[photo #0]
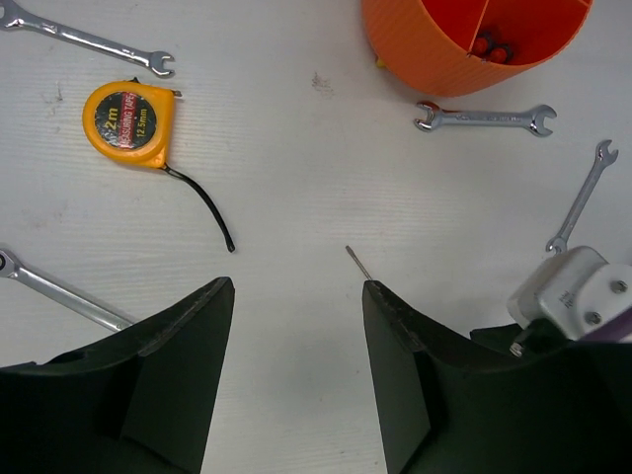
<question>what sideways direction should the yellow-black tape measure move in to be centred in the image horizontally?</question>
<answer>right</answer>
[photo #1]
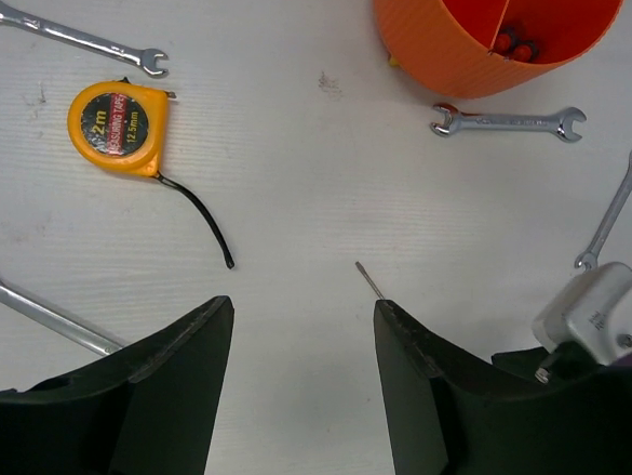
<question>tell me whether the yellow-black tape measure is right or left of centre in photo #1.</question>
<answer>left</answer>
